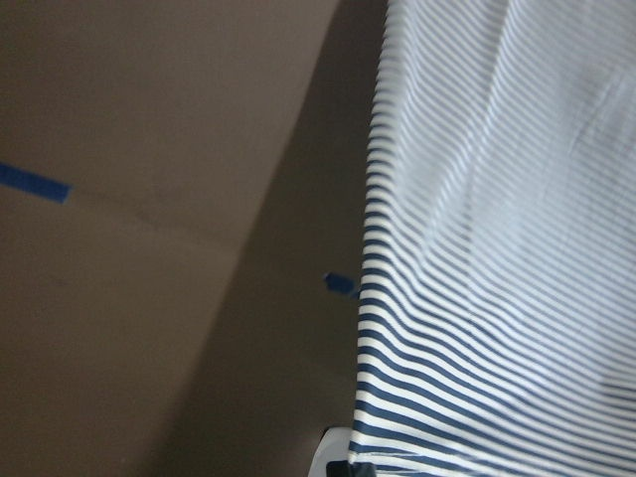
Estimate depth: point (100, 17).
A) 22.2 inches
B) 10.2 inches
B
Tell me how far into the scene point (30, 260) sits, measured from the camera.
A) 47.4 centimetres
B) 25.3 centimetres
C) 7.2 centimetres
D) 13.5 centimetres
B
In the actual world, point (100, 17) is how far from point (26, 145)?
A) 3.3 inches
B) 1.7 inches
A
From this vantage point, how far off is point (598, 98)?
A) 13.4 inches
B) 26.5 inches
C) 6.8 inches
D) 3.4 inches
A
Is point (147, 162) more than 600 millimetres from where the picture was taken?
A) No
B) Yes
A
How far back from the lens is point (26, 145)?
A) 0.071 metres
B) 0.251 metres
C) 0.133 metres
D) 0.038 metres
B
